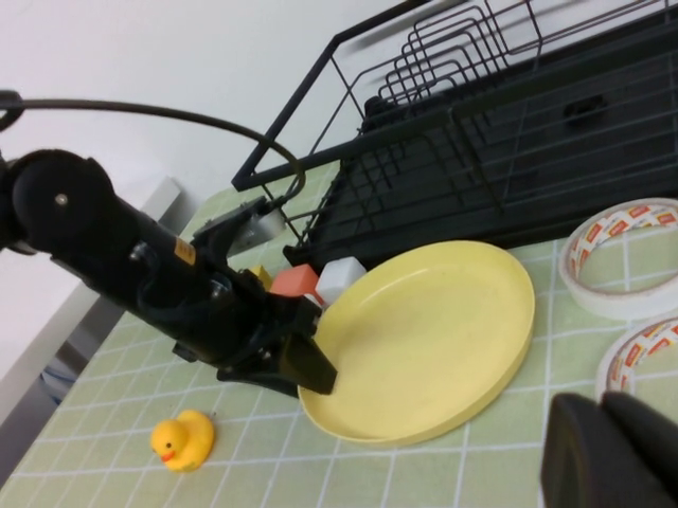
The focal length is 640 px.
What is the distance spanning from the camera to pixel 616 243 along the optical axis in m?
0.450

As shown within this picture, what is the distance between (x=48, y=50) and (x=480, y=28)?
60.2cm

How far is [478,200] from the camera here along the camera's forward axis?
0.543m

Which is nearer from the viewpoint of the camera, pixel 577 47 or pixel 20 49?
pixel 577 47

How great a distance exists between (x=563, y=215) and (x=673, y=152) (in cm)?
8.4

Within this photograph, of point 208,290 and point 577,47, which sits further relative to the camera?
point 577,47

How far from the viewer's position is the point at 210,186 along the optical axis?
1013 millimetres

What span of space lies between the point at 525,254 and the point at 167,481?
0.330 meters

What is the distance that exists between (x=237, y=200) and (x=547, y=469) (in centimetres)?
82.0

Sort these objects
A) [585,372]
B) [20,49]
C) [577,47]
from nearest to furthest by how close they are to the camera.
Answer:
[585,372] < [577,47] < [20,49]

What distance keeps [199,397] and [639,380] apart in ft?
1.178

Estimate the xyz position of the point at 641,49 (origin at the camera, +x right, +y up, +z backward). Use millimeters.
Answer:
(176, 126, -374)

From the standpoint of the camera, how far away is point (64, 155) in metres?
0.347

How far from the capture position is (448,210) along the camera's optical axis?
0.556m

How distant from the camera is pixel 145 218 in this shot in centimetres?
39.2

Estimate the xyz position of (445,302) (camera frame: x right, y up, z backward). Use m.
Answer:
(0.083, -0.026, -0.490)

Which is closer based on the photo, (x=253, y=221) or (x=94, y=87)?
(x=253, y=221)

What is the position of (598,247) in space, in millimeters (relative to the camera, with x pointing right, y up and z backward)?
(184, 15, -457)

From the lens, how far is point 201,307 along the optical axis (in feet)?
1.327

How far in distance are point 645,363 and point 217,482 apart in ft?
0.999

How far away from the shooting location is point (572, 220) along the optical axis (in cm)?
47.9

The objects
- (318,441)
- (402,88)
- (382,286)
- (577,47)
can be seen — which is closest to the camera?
(318,441)

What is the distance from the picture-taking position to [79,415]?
2.130 ft
